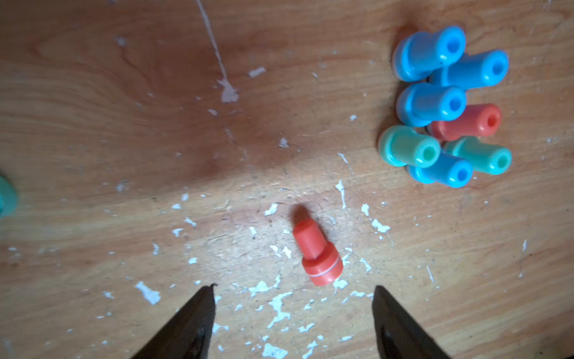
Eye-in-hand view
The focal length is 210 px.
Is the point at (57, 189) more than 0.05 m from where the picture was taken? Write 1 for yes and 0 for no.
1

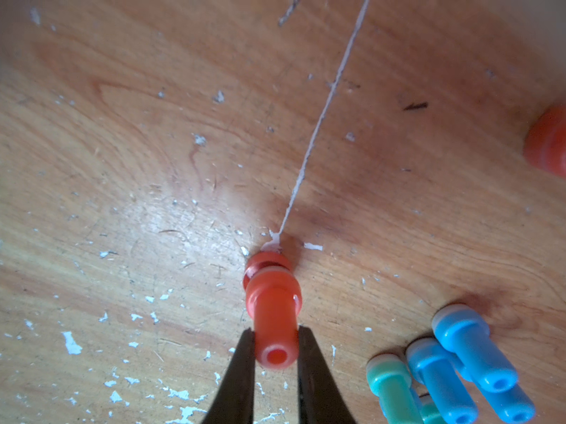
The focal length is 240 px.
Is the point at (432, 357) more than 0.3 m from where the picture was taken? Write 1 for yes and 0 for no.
0

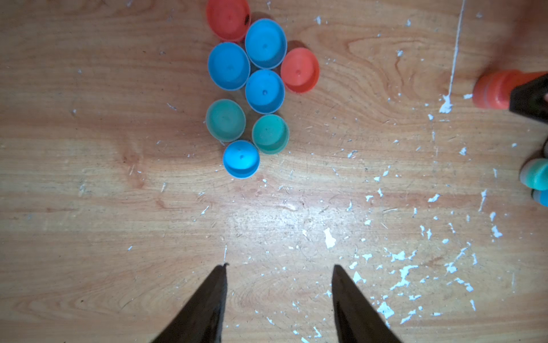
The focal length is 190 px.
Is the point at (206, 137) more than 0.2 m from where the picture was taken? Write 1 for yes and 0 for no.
0

